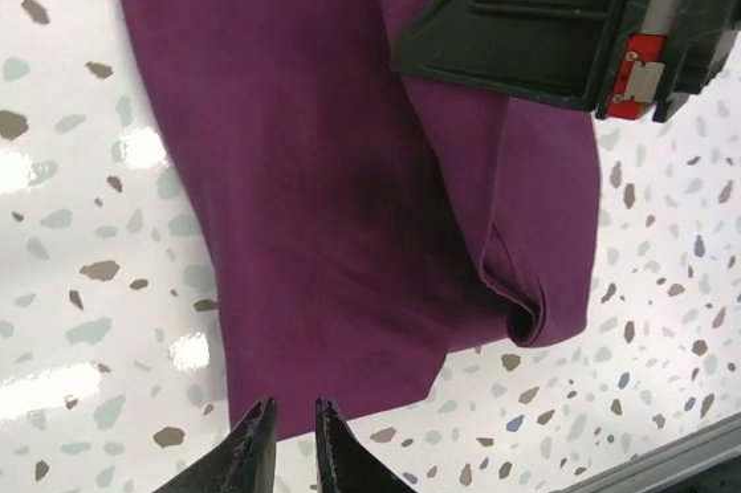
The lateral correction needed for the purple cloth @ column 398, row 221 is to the right.
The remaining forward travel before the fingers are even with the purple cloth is 17.4 cm.
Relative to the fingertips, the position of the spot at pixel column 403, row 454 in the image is lower.
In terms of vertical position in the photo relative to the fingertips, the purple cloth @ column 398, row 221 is further up.
